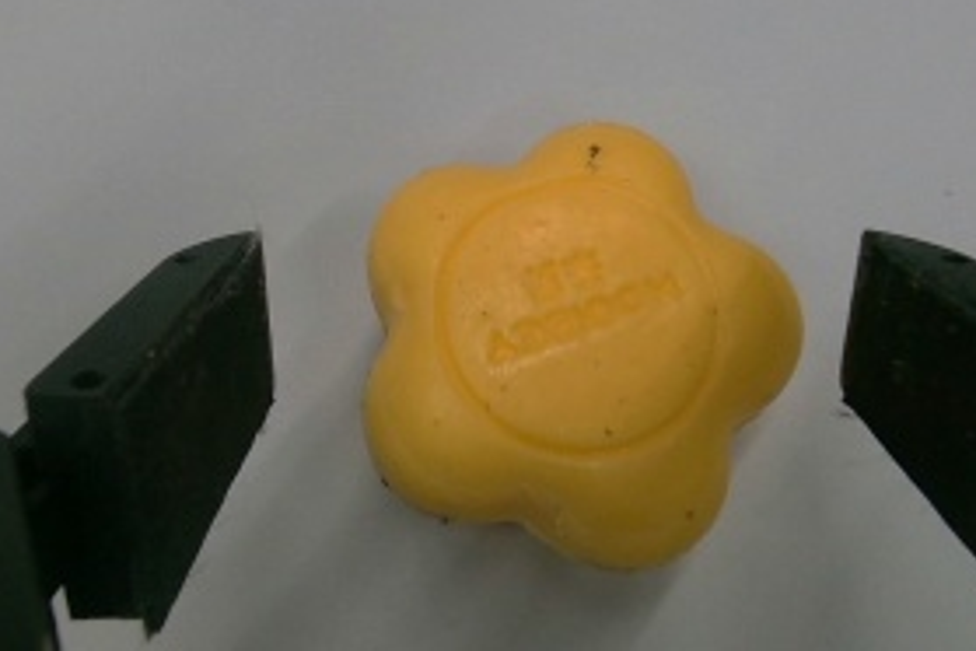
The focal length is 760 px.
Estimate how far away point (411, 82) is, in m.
0.156
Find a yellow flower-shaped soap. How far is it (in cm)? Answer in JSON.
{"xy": [582, 348], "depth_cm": 10.1}
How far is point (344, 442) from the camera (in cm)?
12.9
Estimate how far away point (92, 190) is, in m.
0.147
